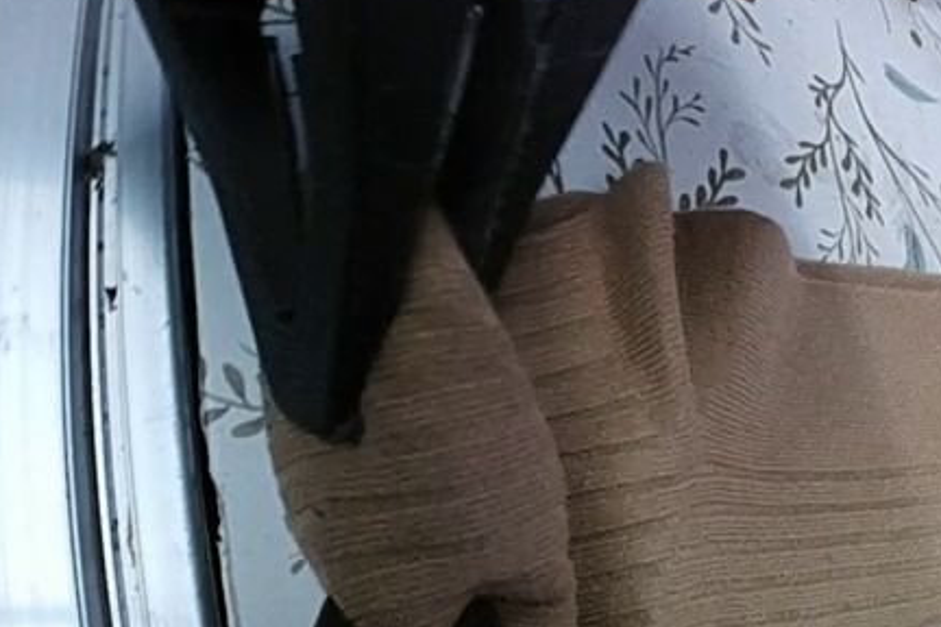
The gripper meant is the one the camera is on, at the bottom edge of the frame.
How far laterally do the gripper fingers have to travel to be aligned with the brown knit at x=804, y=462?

Right: 3.0 inches

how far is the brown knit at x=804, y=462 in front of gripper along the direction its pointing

1.2 inches

